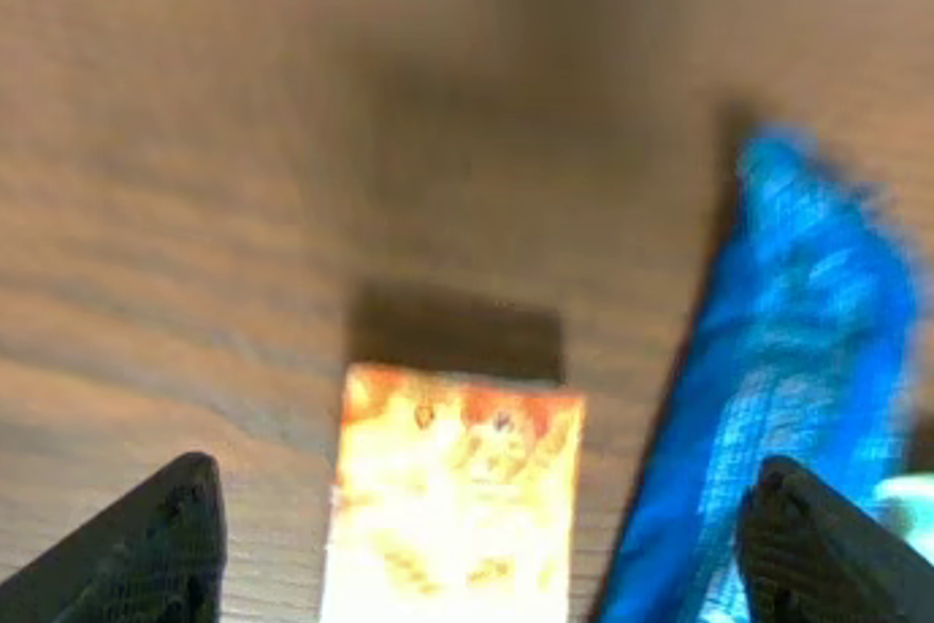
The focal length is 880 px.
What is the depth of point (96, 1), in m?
0.239
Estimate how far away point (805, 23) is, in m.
0.261
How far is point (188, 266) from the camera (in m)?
0.227
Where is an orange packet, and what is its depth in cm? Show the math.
Pixel: (445, 599)
Edge pixels: (331, 520), (568, 542)
Span in the image = sqrt((568 - 331)**2 + (542 - 520)**2) = 238 px
Actual span ~ 5.2 cm
Depth = focal length * actual span / span in the image = 880 * 5.2 / 238 = 19.2 cm
